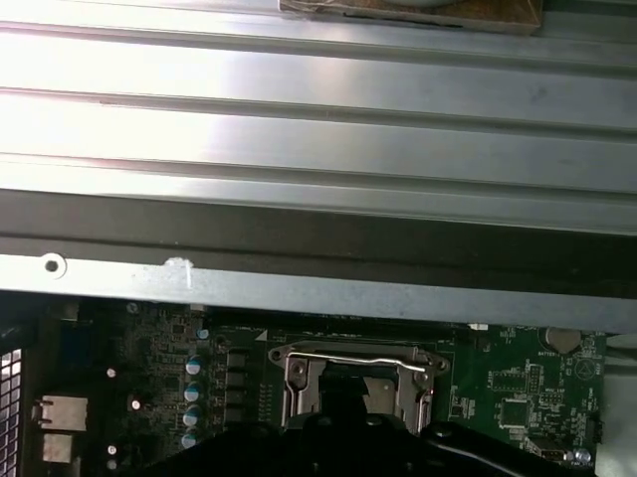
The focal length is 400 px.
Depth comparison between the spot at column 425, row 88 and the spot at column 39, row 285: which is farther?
The spot at column 425, row 88 lies farther out.
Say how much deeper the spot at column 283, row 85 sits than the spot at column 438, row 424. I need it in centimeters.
Approximately 13.6 cm.
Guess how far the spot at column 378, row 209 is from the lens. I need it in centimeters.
The spot at column 378, row 209 sits about 25.9 cm away.
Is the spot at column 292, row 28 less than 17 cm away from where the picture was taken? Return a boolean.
false
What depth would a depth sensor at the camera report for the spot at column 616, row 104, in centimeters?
Depth: 25.3 cm.
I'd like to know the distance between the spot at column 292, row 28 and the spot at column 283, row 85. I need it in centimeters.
Looks like 3.5 cm.
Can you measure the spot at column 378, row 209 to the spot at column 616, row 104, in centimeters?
roughly 16.8 cm
